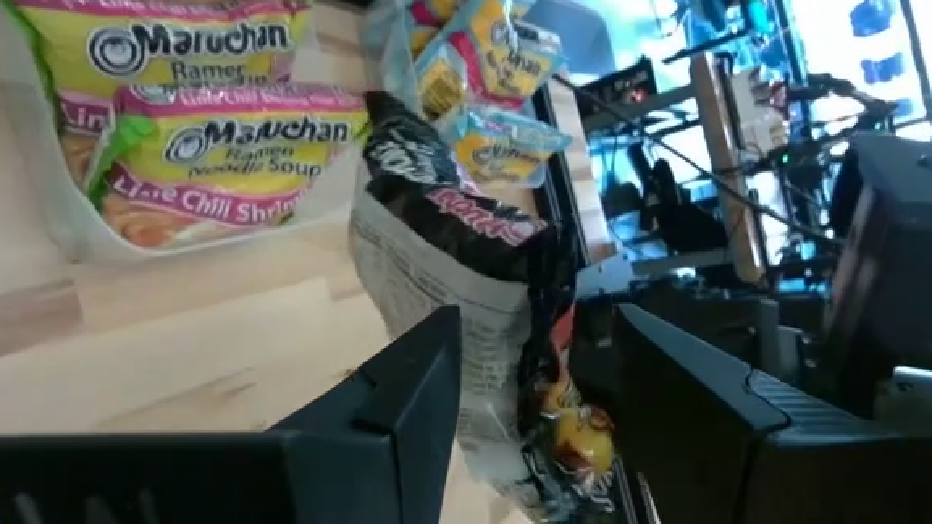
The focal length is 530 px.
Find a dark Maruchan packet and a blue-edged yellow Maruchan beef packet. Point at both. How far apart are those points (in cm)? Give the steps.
Dark Maruchan packet: at (448, 248), depth: about 13.9 cm
Blue-edged yellow Maruchan beef packet: at (503, 143), depth: about 44.0 cm
Gap across the image: about 8.5 cm
Depth gap = 44.0 - 13.9 = 30.1 cm
Distance = sqrt(gap across the image^2 + depth gap^2) = sqrt(8.5^2 + 30.1^2) = 31.3 cm
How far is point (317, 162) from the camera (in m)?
0.284
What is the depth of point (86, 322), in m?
0.262
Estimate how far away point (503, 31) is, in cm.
43.9
